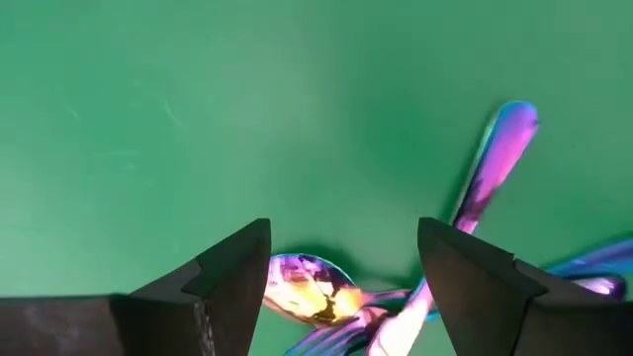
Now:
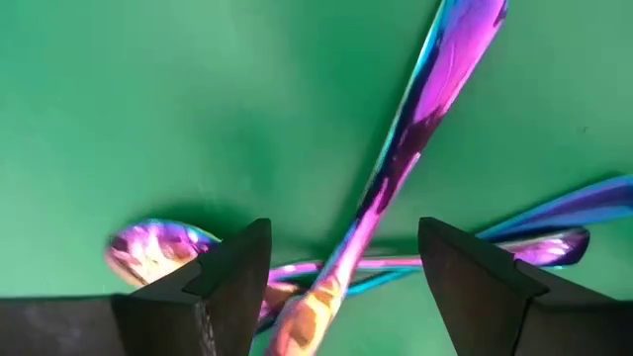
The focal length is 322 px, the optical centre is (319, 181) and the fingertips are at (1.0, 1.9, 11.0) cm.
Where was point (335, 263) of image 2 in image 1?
[418, 293]
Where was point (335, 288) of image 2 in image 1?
[417, 313]
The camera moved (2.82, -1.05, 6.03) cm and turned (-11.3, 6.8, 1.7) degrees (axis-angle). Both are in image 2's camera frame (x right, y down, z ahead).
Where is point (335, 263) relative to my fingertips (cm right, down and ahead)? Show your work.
In image 1: (418, 293)
Lens distortion: small
With the camera's turn undone = (418, 293) rotated by (11.3, -6.8, -1.7) degrees = (376, 221)
Shift in y = 221 - 263 = -42 px
Pixels from centre = 221 - 181 = 40 px
Depth = (focal length · move down - pixels from centre · move ahead) / shift = (322 · (-1.05) - 40 · 6.03) / (-42) = (-338.1 - 241.2) / (-42) = -579.3 / (-42) = 13.8 cm
Right of the camera = (x - centre x) · depth / focal length = (335 - 319) · 13.8 / 322 = 0.7 cm
Down from the camera = (y - centre y) · depth / focal length = (263 - 181) · 13.8 / 322 = 3.5 cm
Offset = (right, down, depth) - fingertips = (0.7, 3.5, 13.8) - (1.0, 1.9, 11.0) = (-0.3, 1.6, 2.8) cm
Would closing now pinch that exact spot? no
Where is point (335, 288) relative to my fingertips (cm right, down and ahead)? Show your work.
In image 1: (417, 313)
Lens distortion: small
With the camera's turn undone = (417, 313) rotated by (11.3, -6.8, -1.7) degrees = (375, 239)
Shift in y = 239 - 288 = -49 px
Pixels from centre = 239 - 181 = 58 px
Depth = (focal length · move down - pixels from centre · move ahead) / shift = (322 · (-1.05) - 58 · 6.03) / (-49) = (-338.1 - 349.74) / (-49) = -687.84 / (-49) = 14.0 cm
Right of the camera = (x - centre x) · depth / focal length = (335 - 319) · 14.0 / 322 = 0.7 cm
Down from the camera = (y - centre y) · depth / focal length = (288 - 181) · 14.0 / 322 = 4.7 cm
Offset = (right, down, depth) - fingertips = (0.7, 4.7, 14.0) - (1.0, 1.9, 11.0) = (-0.3, 2.8, 3.0) cm
Would closing now pinch that exact spot? no
